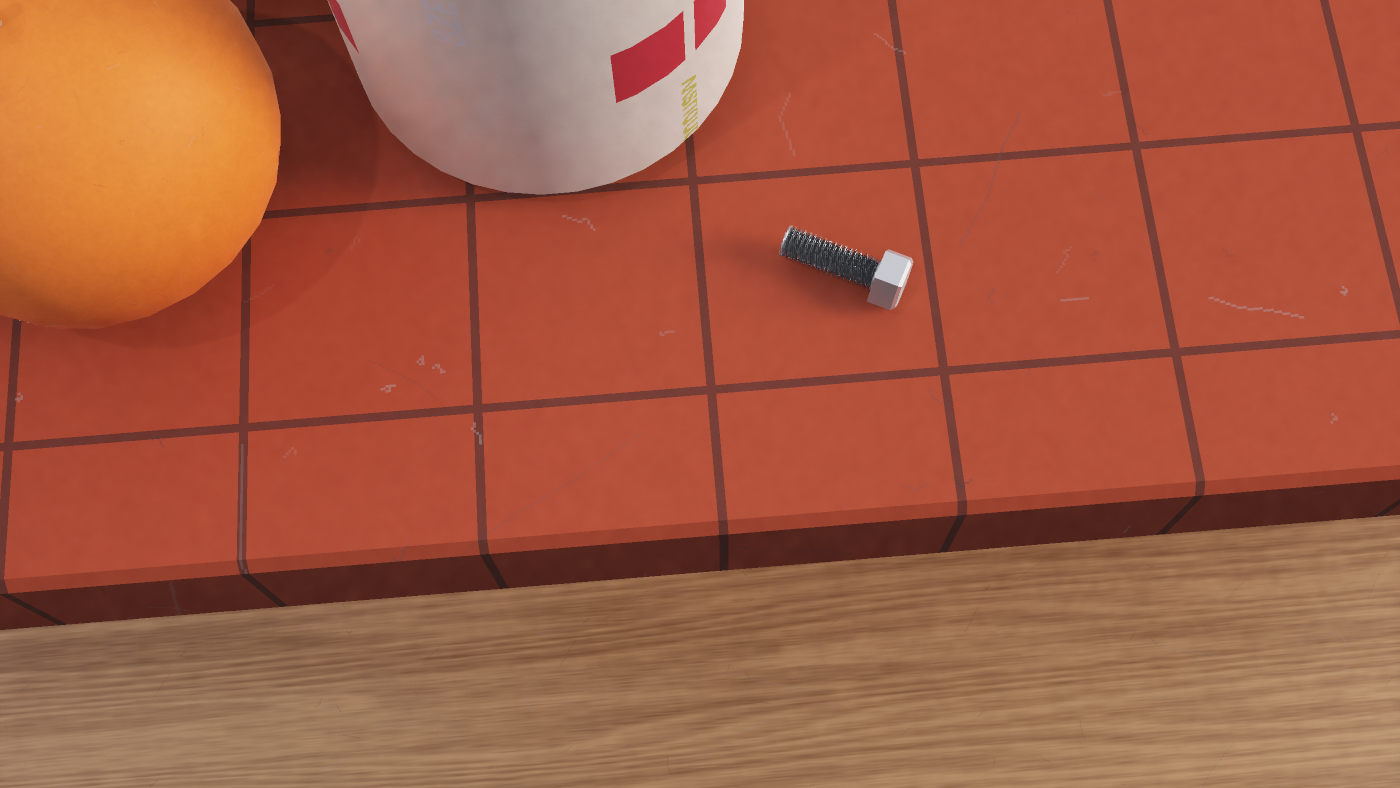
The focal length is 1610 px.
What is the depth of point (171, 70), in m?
0.24
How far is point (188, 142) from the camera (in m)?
0.24
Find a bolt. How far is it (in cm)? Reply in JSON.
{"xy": [851, 265], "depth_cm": 28.0}
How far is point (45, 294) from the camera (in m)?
0.25
